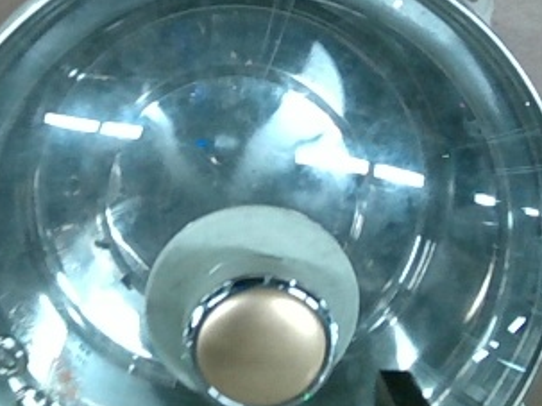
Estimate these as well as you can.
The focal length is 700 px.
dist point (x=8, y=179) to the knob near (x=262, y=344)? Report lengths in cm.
12.5

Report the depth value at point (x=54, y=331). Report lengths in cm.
28.6

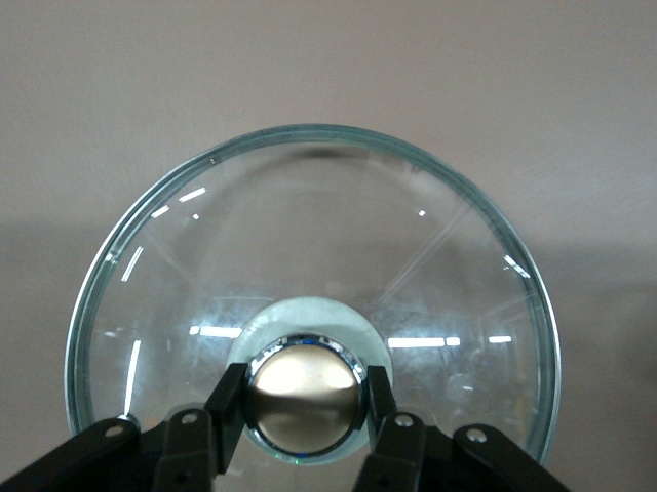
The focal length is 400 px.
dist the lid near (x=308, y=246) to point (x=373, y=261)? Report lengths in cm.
4.0

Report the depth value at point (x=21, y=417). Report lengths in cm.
27.4

